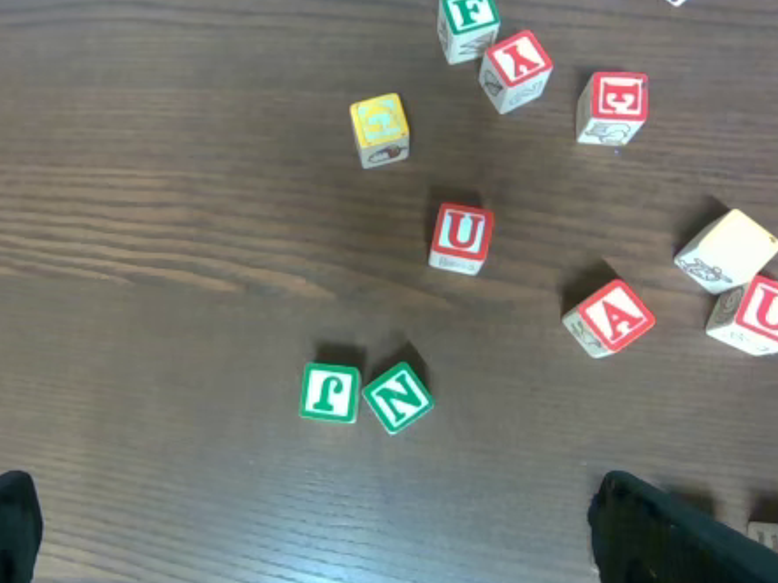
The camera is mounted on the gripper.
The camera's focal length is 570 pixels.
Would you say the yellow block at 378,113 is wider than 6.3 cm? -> No
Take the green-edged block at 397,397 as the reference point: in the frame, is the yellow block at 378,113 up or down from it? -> up
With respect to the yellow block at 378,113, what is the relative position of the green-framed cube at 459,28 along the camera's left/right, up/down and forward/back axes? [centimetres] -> 5 to the right, 5 up, 1 forward
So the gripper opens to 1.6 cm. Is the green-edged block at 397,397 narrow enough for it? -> No
